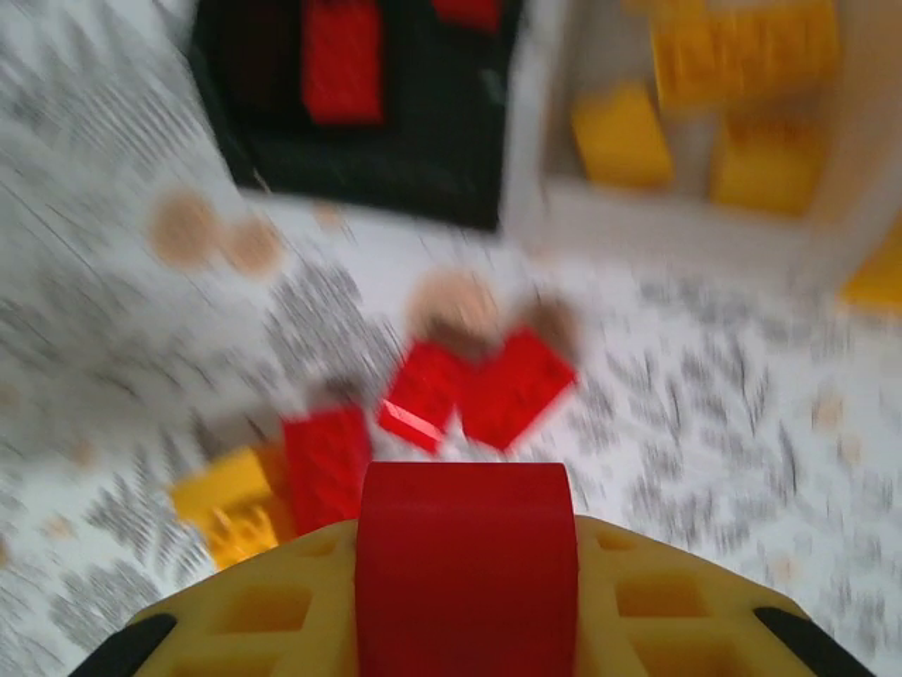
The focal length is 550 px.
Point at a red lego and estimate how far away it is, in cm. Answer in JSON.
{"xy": [440, 614], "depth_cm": 7.0}
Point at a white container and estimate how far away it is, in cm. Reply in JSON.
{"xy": [581, 45], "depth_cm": 23.8}
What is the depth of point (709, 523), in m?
0.230
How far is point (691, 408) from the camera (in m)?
0.232
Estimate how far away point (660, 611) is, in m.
0.068
